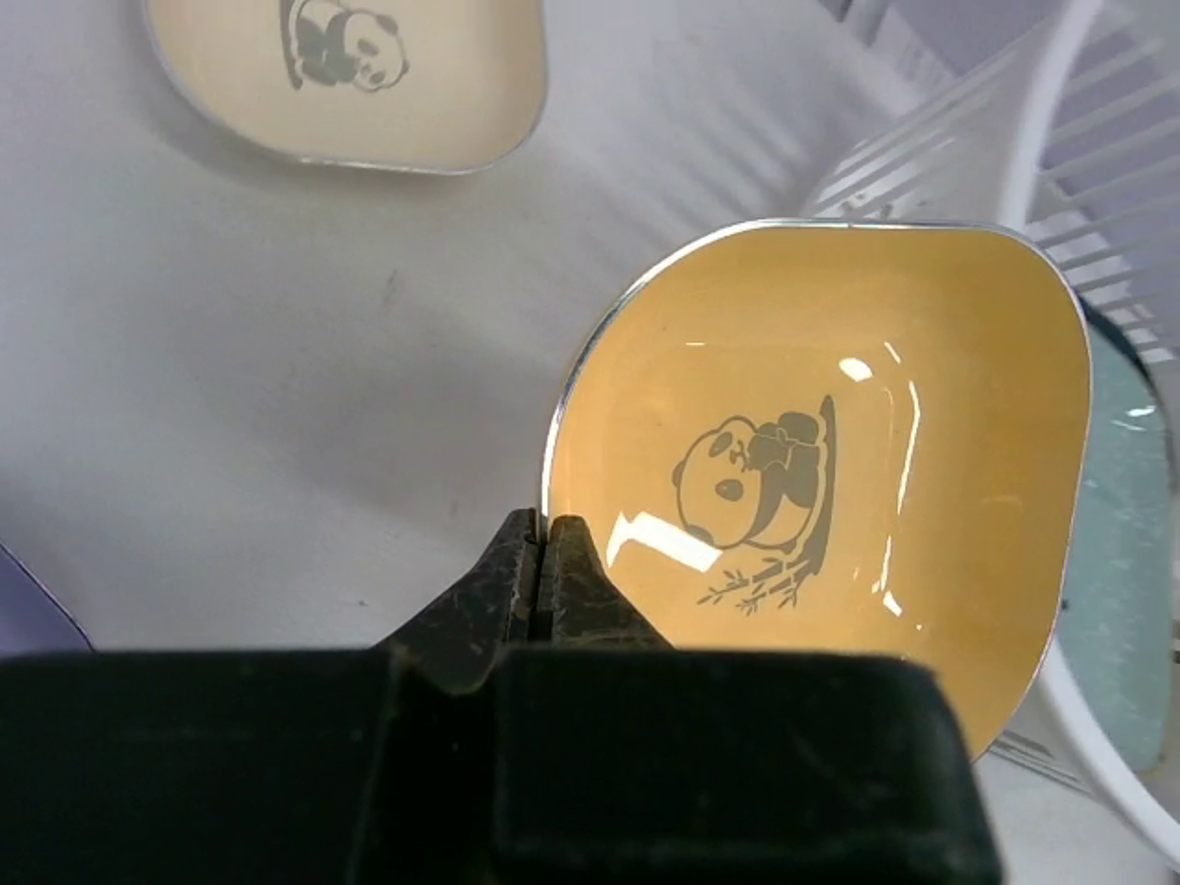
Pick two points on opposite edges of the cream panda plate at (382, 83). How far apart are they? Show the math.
True size ≈ 15.1 cm
Edge pixels: (177, 86), (544, 86)
Size in pixels = 544 - 177 = 367 px
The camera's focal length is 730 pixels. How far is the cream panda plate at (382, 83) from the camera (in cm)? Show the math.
Depth = focal length · true size / size in pixels = 730 · 15.1 / 367 = 30.0 cm
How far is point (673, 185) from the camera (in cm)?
36.0
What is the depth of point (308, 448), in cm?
27.9
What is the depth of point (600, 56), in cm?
34.6
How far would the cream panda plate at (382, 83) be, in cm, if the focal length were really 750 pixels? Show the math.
Depth = focal length · true size / size in pixels = 750 · 15.1 / 367 = 30.9 cm
